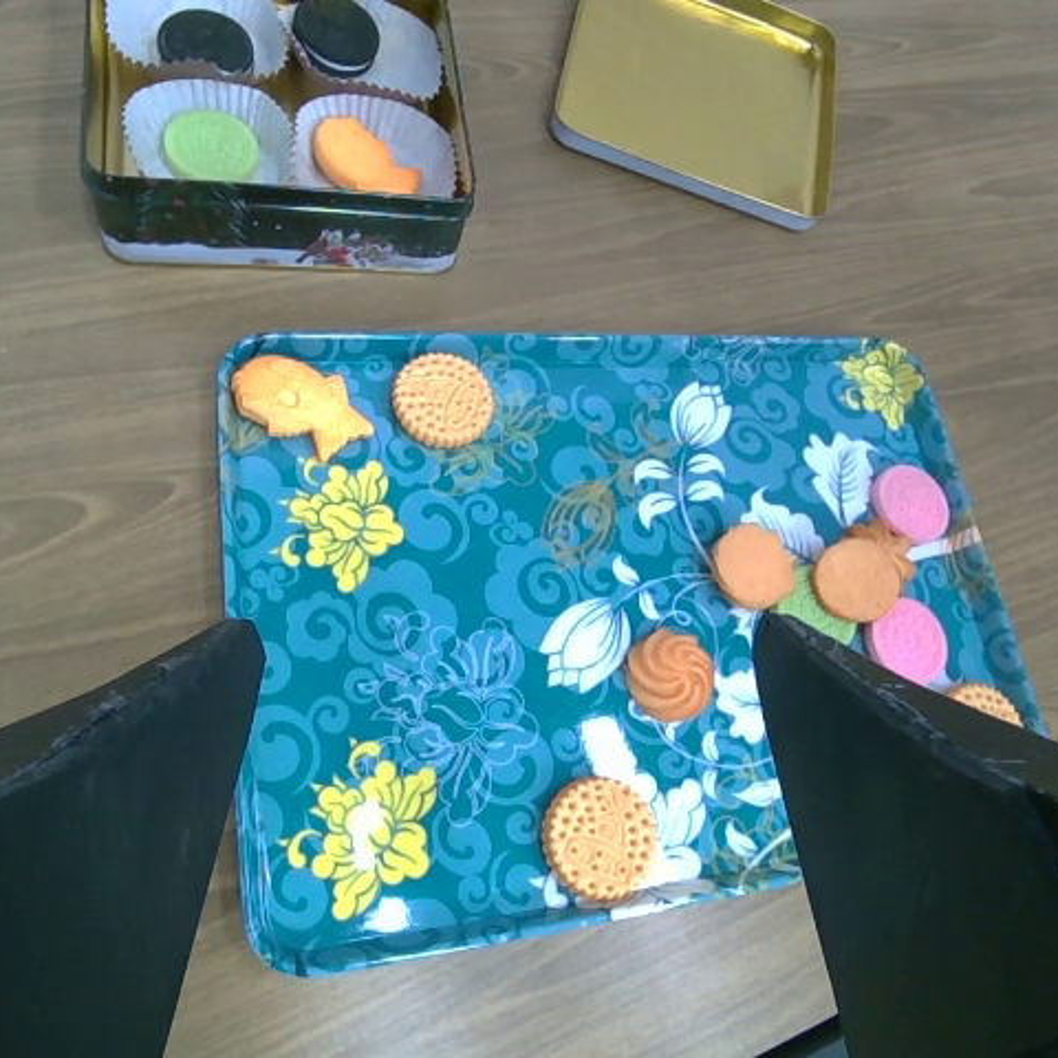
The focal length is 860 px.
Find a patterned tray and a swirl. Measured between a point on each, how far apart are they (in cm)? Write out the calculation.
Patterned tray: pixel (450, 605), depth ≈ 38.1 cm
Swirl: pixel (671, 671), depth ≈ 38.2 cm
Difference across the image ≈ 10.2 cm
Depth difference = 38.2 - 38.1 = 0.1 cm
Straight-line distance = sqrt(difference across the image^2 + depth difference^2) = sqrt(10.2^2 + 0.1^2) = 10.2 cm
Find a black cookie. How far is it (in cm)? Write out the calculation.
Pixel: (342, 38)
Edge pixels: (296, 38), (378, 38)
Size in the image = 378 - 296 = 82 px
Real size ≈ 4.4 cm
Depth = focal length * real size / size in the image = 860 * 4.4 / 82 = 46.1 cm
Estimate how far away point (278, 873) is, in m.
0.328
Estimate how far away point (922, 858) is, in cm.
8.9
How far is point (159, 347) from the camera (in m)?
0.392
